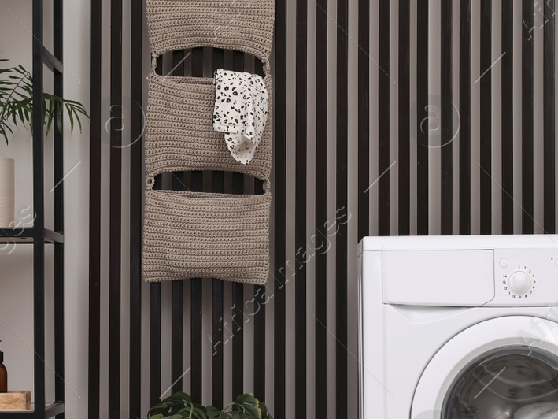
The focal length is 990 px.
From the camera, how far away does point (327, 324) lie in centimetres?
266

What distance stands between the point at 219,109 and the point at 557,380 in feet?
3.47

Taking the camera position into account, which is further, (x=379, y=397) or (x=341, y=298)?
(x=341, y=298)

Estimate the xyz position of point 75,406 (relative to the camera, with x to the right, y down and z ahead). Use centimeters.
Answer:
(-55, 54, 265)

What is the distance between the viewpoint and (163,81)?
8.60ft

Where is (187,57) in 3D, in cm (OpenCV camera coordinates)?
(-25, -41, 271)

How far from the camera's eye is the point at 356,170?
8.89 feet

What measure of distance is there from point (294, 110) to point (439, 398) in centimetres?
93

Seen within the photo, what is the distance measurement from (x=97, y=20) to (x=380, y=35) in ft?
2.54

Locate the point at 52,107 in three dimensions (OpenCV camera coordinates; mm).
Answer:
(-577, -258, 2535)

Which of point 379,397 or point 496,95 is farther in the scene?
point 496,95

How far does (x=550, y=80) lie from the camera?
8.96ft

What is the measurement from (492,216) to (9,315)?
53.0 inches

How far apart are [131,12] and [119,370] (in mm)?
977

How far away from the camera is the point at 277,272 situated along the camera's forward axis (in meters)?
2.68

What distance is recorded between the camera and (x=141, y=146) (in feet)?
8.90

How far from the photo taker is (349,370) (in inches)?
104

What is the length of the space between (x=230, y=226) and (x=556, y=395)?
920 mm

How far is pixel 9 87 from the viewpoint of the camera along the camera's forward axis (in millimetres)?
2702

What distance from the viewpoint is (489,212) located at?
2697mm
